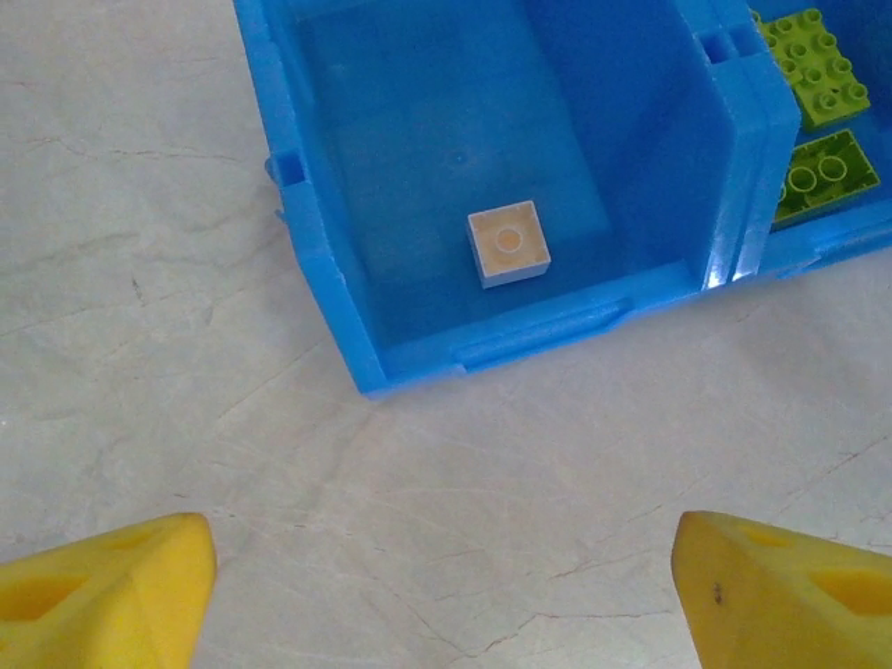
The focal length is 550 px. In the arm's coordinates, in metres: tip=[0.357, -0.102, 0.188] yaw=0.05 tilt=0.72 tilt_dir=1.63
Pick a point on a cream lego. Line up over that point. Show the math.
Cream lego: pixel (508, 243)
Spot straight below the gripper: (445, 505)
Gap right in the picture ≈ 0.031 m
Gap up in the picture ≈ 0.118 m
Picture right, in the arm's axes = (cos(yaw), sin(yaw)) = (cos(0.05), sin(0.05)) = (0.999, 0.050)
Picture up, in the arm's axes = (-sin(yaw), cos(yaw)) = (-0.050, 0.999)
Move = gap right × picture right + gap up × picture up = 0.031 × (0.999, 0.050) + 0.118 × (-0.050, 0.999) = (0.025, 0.119) m
Target = tip + move = (0.357, -0.102) + (0.025, 0.119) = (0.382, 0.017) m
Length of the move = √(0.025² + 0.119²) = 0.122 m
Lined up to begin with (within 0.02 m)? 0.122 ≥ 0.02, so no
